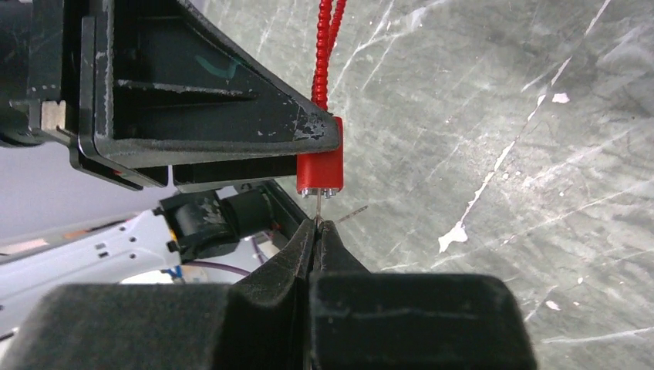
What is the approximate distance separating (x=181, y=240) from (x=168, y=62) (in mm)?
300

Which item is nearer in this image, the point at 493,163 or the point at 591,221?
the point at 591,221

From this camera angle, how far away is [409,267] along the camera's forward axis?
326 mm

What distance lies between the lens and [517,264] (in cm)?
24.6

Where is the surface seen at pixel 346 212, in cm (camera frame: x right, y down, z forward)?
(1.5, 3.3, 37.8)

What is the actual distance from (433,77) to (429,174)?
7.9cm

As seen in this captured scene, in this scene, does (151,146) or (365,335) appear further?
(151,146)

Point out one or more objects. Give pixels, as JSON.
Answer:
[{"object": "key", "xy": [318, 205]}]

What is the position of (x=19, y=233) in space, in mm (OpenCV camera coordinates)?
(-571, 91, 604)

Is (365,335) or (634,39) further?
(634,39)

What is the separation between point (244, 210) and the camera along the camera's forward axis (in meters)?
0.452

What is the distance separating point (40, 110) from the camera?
0.101m

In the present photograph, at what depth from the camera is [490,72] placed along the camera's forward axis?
228 millimetres

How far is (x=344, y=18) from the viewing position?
1.028ft

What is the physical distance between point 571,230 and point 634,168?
51mm

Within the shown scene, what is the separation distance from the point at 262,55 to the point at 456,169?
0.292 m

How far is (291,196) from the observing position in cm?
45.9

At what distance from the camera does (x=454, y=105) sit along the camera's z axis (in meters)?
0.253
